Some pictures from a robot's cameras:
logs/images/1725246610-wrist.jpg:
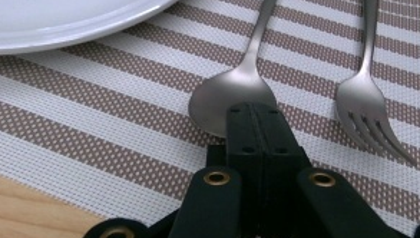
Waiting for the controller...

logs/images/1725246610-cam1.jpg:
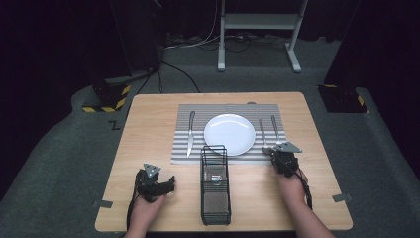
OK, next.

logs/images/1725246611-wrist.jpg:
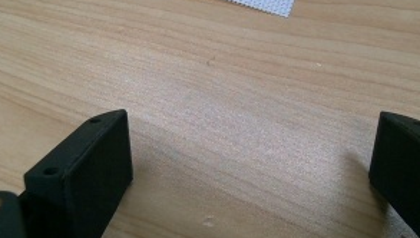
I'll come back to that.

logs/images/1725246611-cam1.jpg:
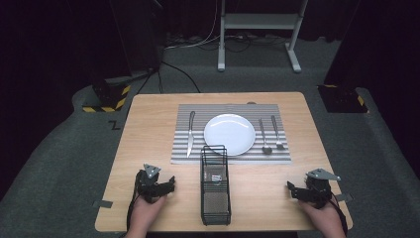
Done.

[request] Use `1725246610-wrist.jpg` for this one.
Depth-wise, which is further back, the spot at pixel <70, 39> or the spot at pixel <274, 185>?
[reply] the spot at pixel <70, 39>
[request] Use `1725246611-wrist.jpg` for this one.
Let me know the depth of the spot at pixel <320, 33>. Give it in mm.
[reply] 130 mm
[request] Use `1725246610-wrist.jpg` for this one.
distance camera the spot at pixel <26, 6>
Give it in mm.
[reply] 157 mm
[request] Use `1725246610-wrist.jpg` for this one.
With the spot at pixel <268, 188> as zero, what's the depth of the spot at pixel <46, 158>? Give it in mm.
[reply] 45 mm
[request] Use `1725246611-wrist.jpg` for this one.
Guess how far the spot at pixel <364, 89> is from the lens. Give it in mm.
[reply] 117 mm
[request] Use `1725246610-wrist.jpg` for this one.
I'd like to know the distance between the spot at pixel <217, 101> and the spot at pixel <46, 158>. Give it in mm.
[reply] 68 mm
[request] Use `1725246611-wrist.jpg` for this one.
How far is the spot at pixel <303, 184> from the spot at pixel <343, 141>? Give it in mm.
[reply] 22 mm
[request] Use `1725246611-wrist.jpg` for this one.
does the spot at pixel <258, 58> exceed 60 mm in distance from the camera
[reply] yes
